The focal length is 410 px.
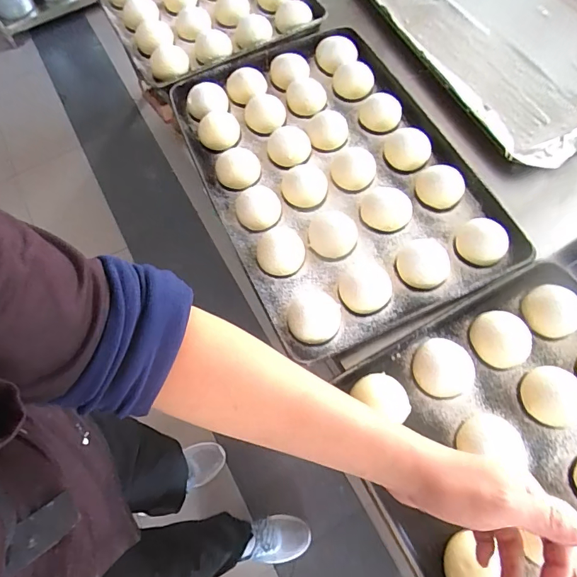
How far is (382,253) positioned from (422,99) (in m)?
0.341

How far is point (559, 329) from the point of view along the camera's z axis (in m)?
0.557

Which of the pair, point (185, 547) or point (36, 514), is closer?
point (36, 514)

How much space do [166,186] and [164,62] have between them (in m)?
1.000

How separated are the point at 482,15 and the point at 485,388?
842mm

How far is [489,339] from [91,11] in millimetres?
2270

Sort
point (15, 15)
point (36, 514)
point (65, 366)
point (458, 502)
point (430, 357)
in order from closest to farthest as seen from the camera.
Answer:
point (65, 366), point (458, 502), point (36, 514), point (430, 357), point (15, 15)

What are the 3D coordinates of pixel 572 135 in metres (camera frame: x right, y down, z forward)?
(0.473, -0.255, 0.677)

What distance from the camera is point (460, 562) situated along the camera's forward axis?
17.56 inches

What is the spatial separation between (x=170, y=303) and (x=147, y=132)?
5.443 feet

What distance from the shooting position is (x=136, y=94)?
6.039 feet

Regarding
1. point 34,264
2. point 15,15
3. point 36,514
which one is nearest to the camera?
point 34,264

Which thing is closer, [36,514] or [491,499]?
[491,499]

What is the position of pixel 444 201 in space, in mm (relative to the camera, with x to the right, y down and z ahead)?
(253, -142, 662)

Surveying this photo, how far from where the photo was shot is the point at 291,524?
1.189m

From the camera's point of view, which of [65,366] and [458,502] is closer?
[65,366]

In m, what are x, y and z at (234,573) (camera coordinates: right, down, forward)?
(-0.160, 0.837, 1.195)

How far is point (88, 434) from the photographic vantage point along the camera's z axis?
534 millimetres

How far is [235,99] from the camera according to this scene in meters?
0.787

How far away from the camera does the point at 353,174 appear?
65.7 centimetres

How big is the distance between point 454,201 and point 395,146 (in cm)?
13.7

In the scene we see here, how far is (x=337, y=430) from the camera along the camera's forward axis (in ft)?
1.042

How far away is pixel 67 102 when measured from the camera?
1.923 metres
